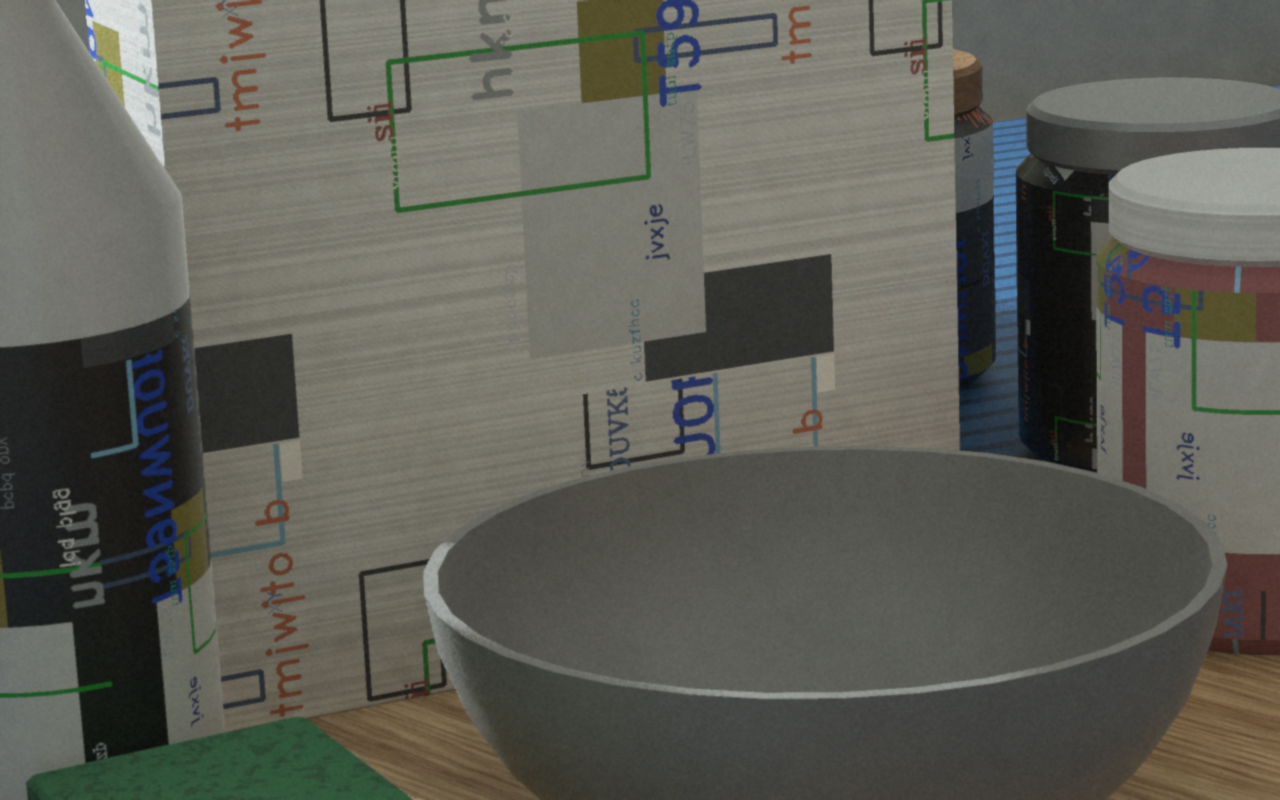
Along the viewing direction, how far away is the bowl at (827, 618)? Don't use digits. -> seven hundred sixty-six millimetres
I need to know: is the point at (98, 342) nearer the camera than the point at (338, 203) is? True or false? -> true
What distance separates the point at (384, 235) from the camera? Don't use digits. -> seven hundred sixty-nine millimetres
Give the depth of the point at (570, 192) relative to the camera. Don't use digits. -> seven hundred eighty-seven millimetres
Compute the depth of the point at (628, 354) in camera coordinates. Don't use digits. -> eight hundred three millimetres
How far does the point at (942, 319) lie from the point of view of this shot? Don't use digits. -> eight hundred thirty-nine millimetres
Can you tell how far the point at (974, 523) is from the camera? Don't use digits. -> seven hundred sixty-one millimetres
